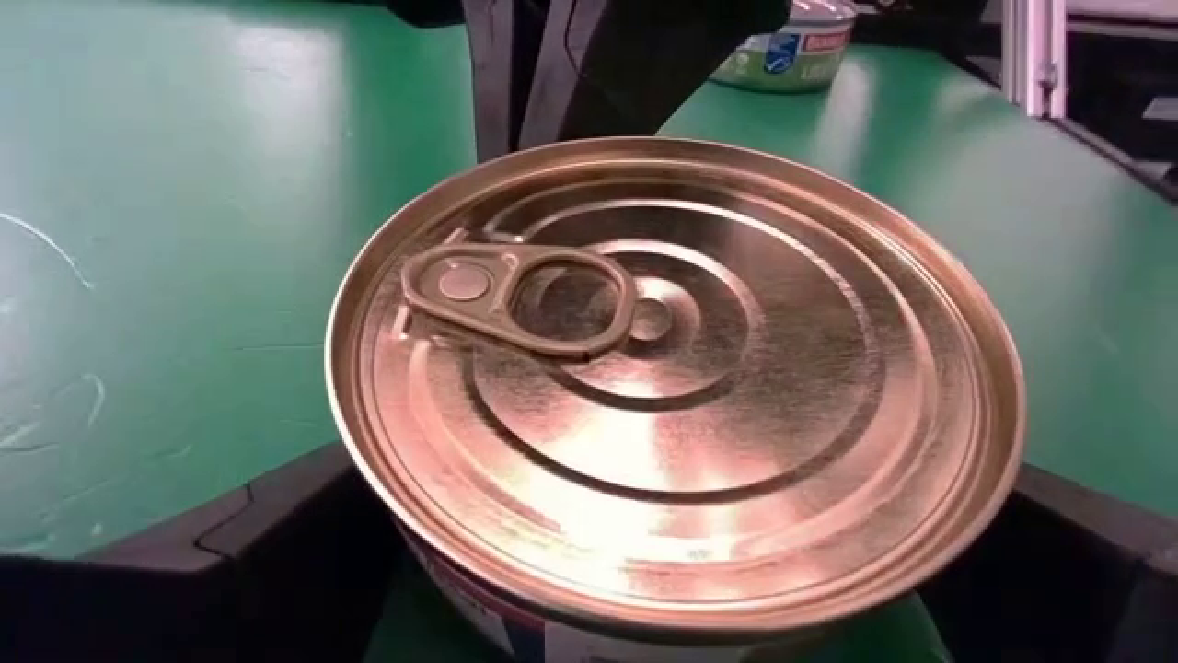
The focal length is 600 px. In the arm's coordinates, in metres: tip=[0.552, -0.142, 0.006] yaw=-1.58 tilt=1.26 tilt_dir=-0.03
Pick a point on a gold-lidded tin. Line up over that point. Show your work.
Gold-lidded tin: at (702, 485)
Going straight down, the gripper lands at: (648, 441)
Gap right in the picture ≈ 0.000 m
Gap up in the picture ≈ -0.033 m
Picture right, in the arm's axes = (cos(yaw), sin(yaw)) = (cos(-1.58), sin(-1.58)) = (-0.009, -1.000)
Picture up, in the arm's axes = (-sin(yaw), cos(yaw)) = (1.000, -0.009)
Move = gap right * picture right + gap up * picture up = 0.000 * (-0.009, -1.000) + (-0.033) * (1.000, -0.009) = (-0.033, 0.000) m
New position = tip + move = (0.552, -0.142) + (-0.033, 0.000) = (0.519, -0.142) m
Length of the move = sqrt((-0.033)^2 + 0.000^2) = 0.033 m
Lined up before the move (within 0.02 m)? 0.033 >= 0.02, so no
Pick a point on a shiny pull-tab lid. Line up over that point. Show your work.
Shiny pull-tab lid: at (461, 277)
Going straight down, the gripper lands at: (648, 441)
Gap right in the picture ≈ -0.032 m
Gap up in the picture ≈ -0.001 m
Picture right, in the arm's axes = (cos(yaw), sin(yaw)) = (cos(-1.58), sin(-1.58)) = (-0.009, -1.000)
Picture up, in the arm's axes = (-sin(yaw), cos(yaw)) = (1.000, -0.009)
Move = gap right * picture right + gap up * picture up = -0.032 * (-0.009, -1.000) + (-0.001) * (1.000, -0.009) = (-0.001, 0.032) m
New position = tip + move = (0.552, -0.142) + (-0.001, 0.032) = (0.551, -0.110) m
Length of the move = sqrt((-0.001)^2 + 0.032^2) = 0.032 m
Lined up before the move (within 0.02 m)? 0.032 >= 0.02, so no
